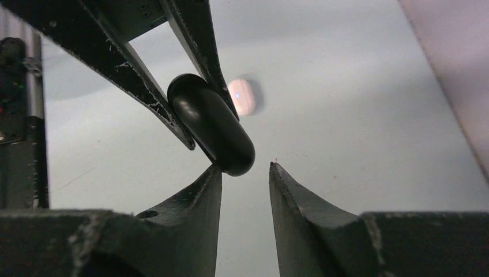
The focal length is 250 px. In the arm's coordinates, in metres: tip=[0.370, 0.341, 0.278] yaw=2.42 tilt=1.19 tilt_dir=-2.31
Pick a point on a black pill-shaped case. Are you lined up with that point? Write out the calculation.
Black pill-shaped case: pixel (200, 109)
Going straight down, the gripper lands at: (245, 168)
Error right in the image ≈ -0.025 m
Error up in the image ≈ 0.024 m
Image right, in the arm's axes = (cos(yaw), sin(yaw)) = (cos(2.42), sin(2.42)) = (-0.751, 0.661)
Image up, in the arm's axes = (-sin(yaw), cos(yaw)) = (-0.661, -0.751)
Move = error right · image right + error up · image up = -0.025 · (-0.751, 0.661) + 0.024 · (-0.661, -0.751) = (0.003, -0.035) m
Goal = tip + move = (0.370, 0.341) + (0.003, -0.035) = (0.373, 0.306) m
Length of the move = √(0.003² + (-0.035)²) = 0.035 m
Lined up (within 0.02 m)? 0.035 ≥ 0.02, so no
